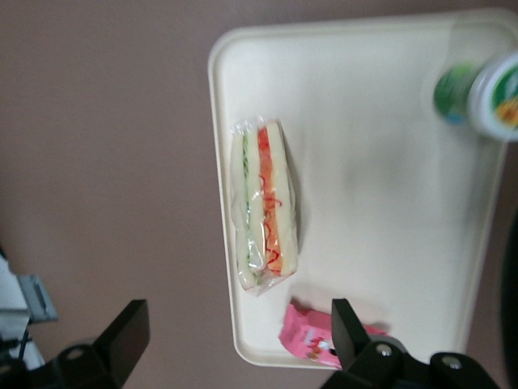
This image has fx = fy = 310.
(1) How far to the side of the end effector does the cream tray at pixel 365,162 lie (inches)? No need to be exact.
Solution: 4 inches right
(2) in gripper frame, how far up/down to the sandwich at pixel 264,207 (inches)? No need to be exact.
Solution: 1 inch up
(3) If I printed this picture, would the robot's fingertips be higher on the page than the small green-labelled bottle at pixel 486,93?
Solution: no
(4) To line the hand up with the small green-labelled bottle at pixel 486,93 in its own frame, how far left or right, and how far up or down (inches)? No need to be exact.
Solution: 6 inches right, 4 inches up
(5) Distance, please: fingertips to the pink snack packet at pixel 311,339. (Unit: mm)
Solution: 225 millimetres
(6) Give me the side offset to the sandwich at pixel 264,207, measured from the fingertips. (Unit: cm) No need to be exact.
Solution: 1 centimetre right
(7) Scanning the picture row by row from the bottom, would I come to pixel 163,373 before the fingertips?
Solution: yes
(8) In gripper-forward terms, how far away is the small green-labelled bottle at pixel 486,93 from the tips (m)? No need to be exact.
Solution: 0.06 metres
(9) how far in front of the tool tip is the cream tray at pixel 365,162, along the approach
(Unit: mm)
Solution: 157 millimetres
